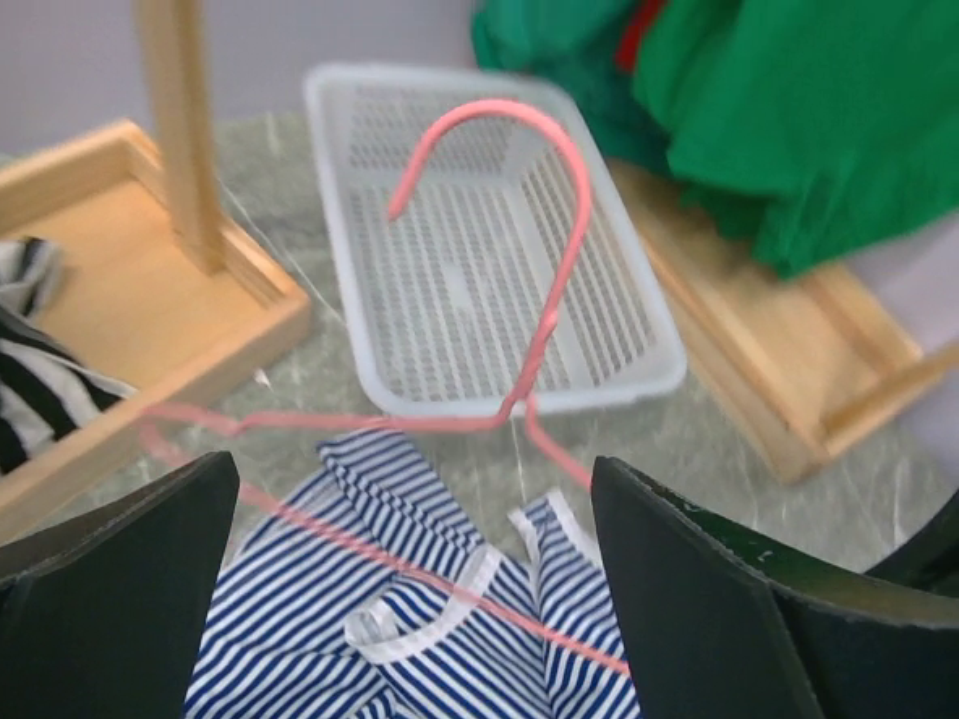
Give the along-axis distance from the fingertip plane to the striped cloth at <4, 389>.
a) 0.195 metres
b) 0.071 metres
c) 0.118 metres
a) 0.195 metres
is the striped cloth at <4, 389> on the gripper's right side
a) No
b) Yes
a) No
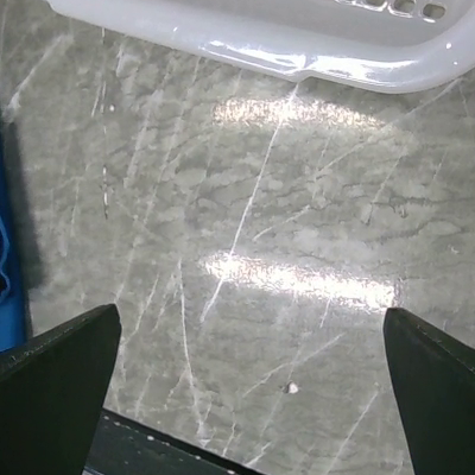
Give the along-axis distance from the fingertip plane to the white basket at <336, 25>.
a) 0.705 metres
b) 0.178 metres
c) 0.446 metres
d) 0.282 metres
b) 0.178 metres
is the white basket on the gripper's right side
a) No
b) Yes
b) Yes
